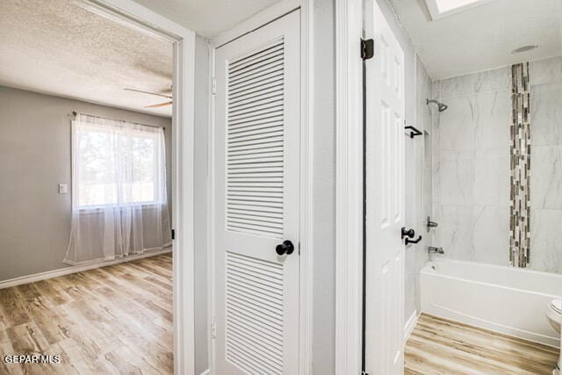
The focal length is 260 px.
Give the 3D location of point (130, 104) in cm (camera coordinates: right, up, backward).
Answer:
(-232, 127, -402)

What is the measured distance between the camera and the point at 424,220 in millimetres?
2625

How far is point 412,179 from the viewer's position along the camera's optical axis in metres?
2.15

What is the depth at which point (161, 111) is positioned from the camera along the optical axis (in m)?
4.32

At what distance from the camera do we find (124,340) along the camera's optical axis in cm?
214

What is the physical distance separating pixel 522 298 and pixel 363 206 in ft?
6.76

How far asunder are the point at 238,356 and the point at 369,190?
1.21m

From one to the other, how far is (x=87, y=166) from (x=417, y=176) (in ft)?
14.1

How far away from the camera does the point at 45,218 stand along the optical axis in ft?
11.5

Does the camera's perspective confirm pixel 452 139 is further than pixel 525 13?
Yes

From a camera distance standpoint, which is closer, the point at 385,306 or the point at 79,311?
the point at 385,306

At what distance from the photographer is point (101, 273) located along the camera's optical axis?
3.73 m

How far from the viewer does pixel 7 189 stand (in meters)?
3.23

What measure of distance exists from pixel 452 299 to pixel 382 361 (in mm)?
1645

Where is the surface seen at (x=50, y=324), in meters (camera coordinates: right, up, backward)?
(-2.12, -1.26, -2.39)

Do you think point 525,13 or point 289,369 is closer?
point 289,369

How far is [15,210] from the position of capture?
328cm

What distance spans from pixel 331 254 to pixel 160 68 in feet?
8.57

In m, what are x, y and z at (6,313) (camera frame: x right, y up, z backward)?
(-2.72, -1.25, -2.58)

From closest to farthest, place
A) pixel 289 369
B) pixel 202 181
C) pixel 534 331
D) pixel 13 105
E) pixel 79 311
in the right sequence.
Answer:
pixel 289 369, pixel 202 181, pixel 534 331, pixel 79 311, pixel 13 105

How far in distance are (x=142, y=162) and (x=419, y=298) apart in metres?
4.38

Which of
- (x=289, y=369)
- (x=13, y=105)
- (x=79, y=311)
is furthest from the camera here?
(x=13, y=105)

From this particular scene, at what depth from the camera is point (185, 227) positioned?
5.07 ft
